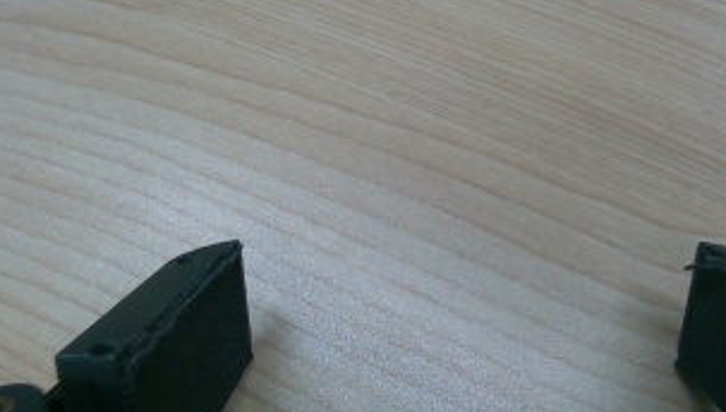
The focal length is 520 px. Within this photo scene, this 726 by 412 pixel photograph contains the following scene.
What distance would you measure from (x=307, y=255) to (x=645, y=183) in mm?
78

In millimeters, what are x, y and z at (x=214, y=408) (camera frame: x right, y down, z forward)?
(-22, 31, 79)

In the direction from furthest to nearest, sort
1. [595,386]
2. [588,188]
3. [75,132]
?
1. [75,132]
2. [588,188]
3. [595,386]

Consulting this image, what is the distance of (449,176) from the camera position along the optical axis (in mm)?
119

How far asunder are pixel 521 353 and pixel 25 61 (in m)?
0.148

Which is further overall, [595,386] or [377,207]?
[377,207]

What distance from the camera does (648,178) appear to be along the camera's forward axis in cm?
11.4

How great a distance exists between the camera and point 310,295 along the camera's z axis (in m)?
0.108

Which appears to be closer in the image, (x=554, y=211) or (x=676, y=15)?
(x=554, y=211)

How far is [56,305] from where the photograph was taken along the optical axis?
0.113 m

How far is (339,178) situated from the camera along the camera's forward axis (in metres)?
0.122

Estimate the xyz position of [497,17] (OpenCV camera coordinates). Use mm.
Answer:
(38, -52, 144)

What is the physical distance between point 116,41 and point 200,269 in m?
0.100

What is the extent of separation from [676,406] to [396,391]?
2.06 inches

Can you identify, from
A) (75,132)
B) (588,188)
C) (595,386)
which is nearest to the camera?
(595,386)

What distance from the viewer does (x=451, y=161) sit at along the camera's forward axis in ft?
0.398

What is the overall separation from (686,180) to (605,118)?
24mm

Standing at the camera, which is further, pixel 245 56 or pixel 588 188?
pixel 245 56

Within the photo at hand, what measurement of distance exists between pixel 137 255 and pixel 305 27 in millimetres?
75

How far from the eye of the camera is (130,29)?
0.154 meters

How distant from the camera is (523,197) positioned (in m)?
0.114

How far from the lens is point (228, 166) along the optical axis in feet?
0.416

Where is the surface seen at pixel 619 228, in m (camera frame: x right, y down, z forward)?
(0.056, 0.005, 0.108)
